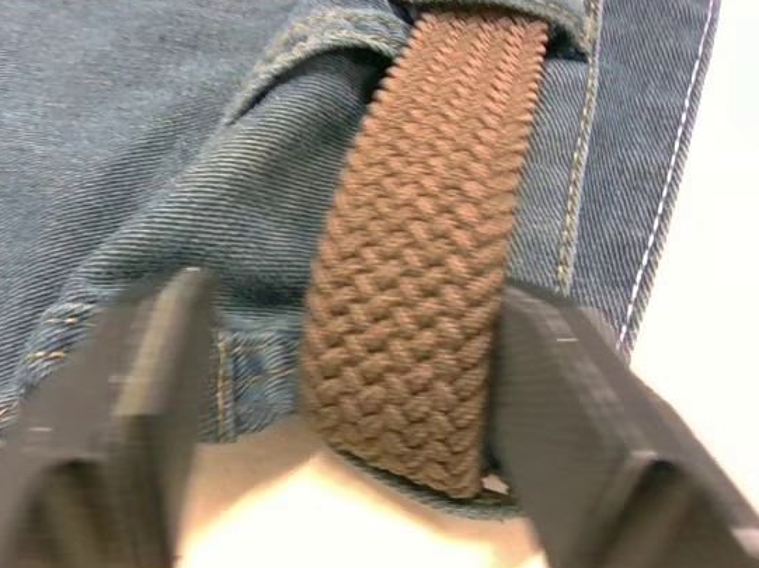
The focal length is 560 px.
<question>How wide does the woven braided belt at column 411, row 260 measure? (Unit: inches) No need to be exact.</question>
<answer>1 in.</answer>
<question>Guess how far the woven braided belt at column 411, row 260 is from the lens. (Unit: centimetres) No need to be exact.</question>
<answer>8 cm.</answer>
